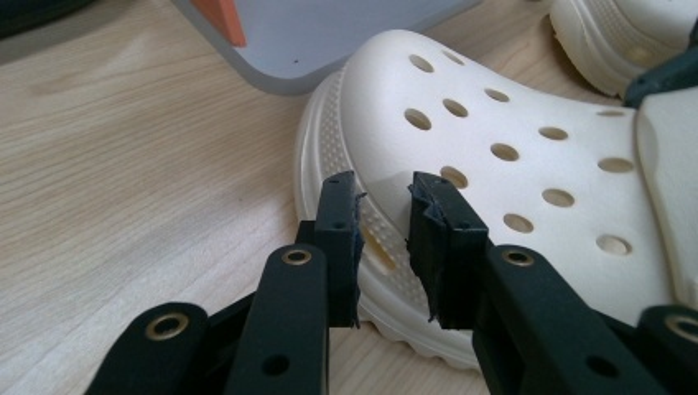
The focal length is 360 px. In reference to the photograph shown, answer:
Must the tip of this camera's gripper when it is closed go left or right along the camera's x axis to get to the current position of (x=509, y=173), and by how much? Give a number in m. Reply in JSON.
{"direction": "right", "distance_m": 0.038}

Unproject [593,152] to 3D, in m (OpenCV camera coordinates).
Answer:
(0.073, -0.014, 0.106)

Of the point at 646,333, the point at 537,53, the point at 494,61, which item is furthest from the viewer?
the point at 537,53

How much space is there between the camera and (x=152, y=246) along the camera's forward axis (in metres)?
0.134

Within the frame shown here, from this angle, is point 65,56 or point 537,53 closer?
point 65,56

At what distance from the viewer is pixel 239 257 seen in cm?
14.2

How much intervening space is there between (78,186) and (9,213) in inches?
0.84

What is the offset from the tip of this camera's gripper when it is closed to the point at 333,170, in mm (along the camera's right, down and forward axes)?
(-15, -16, 2)

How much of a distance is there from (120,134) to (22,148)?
0.108 ft

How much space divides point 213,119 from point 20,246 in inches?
3.35

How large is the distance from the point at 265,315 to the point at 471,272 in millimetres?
41

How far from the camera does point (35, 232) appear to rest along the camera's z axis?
0.124 metres

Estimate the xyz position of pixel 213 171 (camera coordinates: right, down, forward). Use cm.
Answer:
(-5.9, -1.1, 15.4)

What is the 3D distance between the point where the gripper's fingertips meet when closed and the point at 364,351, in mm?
59

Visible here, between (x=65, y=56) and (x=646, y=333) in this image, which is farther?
(x=65, y=56)

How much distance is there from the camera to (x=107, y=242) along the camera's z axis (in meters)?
0.129

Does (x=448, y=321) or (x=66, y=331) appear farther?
(x=66, y=331)

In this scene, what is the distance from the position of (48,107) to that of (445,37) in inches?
9.18

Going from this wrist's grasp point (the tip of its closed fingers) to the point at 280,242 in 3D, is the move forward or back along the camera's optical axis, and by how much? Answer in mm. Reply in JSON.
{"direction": "forward", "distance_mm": 36}

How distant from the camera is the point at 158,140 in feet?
0.503

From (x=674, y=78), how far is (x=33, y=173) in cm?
26.9

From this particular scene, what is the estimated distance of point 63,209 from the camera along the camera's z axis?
0.426 feet

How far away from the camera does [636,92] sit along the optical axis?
0.529ft

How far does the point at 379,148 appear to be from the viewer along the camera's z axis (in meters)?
0.102

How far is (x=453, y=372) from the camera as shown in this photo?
147 mm

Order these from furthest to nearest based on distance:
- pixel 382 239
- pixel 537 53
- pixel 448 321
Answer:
pixel 537 53
pixel 382 239
pixel 448 321

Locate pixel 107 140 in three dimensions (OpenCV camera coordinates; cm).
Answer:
(-10.0, -2.4, 14.6)
